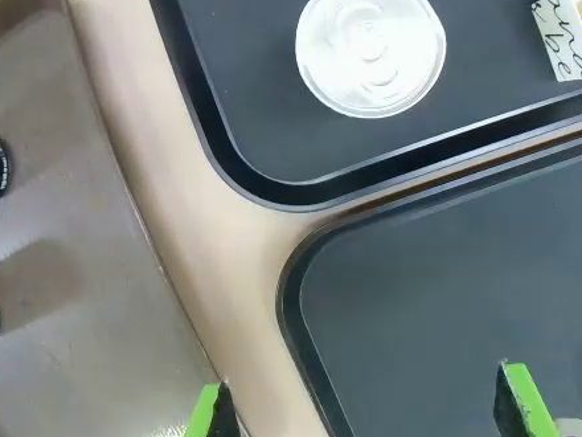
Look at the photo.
the spot at pixel (271, 413) distance from viewpoint (centimetres): 33.0
distance to the spot at pixel (78, 405) minus distance to the drink can at (371, 45) (centimetres): 18.7
distance camera to the spot at pixel (304, 355) (centimetres): 30.5
the spot at pixel (208, 80) vs the spot at pixel (44, 293) closest: spot at pixel (208, 80)
